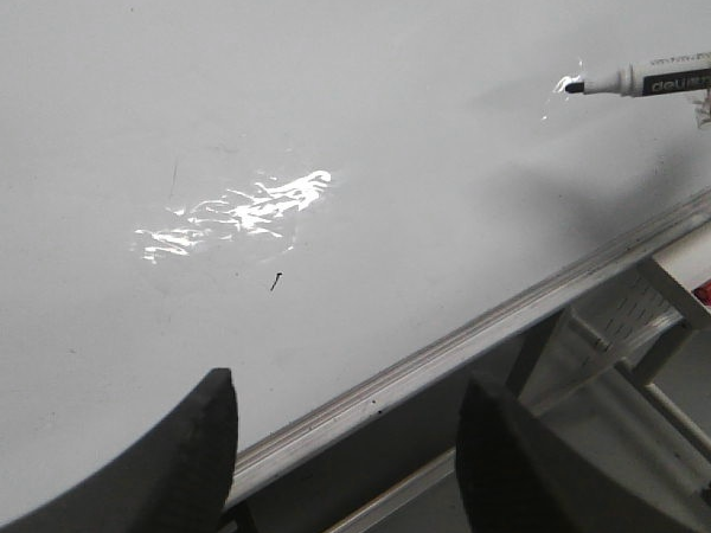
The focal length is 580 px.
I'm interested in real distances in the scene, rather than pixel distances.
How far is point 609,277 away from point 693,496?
3.273 feet

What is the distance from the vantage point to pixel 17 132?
0.221 meters

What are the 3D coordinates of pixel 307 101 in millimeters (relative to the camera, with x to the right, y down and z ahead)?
(-22, -76, 265)

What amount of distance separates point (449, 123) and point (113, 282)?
0.176 meters

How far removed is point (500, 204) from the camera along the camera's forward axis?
315mm

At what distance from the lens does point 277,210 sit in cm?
26.6

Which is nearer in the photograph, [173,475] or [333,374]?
[173,475]

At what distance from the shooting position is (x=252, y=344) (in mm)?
267

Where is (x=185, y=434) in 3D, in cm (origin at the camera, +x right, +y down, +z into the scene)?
(-2.5, 2.4, 8.6)

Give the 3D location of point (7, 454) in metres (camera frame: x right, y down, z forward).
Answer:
(-0.136, 0.073, 0.232)

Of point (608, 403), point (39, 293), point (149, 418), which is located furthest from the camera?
point (608, 403)

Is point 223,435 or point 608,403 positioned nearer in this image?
point 223,435

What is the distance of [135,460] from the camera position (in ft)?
0.260

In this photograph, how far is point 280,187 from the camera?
265 mm

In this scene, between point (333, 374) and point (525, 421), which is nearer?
point (525, 421)

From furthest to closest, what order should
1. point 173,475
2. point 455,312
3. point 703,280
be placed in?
point 703,280 > point 455,312 > point 173,475

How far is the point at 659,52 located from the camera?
34.7cm

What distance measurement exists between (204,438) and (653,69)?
24.0 cm

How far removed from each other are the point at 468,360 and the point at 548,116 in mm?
140

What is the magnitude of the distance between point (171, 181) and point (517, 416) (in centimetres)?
19.3

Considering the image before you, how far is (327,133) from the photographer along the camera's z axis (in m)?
0.271

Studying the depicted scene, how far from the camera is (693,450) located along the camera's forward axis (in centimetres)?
117.2

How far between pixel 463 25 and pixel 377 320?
155 millimetres
